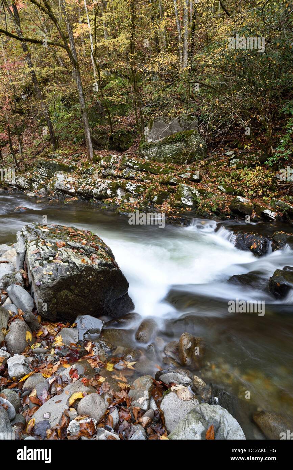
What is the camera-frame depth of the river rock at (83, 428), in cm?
261.1
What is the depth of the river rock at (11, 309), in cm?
414.8
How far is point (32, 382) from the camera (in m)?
3.154
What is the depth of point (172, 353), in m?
4.266
